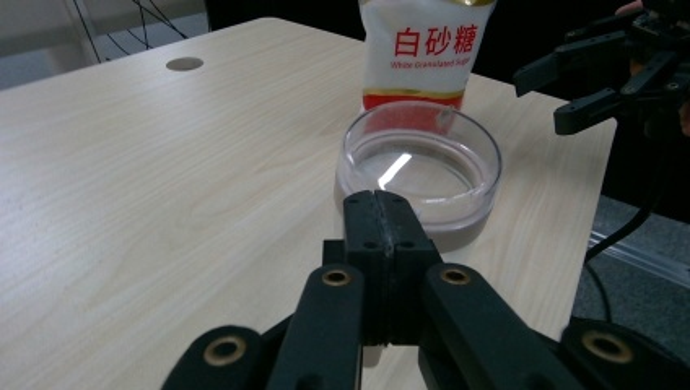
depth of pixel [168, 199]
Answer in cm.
Roughly 28.8 centimetres.

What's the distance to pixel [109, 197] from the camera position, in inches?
Roughly 11.2 inches.

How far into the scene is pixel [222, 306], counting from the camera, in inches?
Roughly 8.7 inches.

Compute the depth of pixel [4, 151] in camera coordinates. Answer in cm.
Roughly 32.0 centimetres.

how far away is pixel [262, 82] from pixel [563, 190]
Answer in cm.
Roughly 36.5 centimetres.

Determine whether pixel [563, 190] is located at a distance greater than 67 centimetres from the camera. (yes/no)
No.

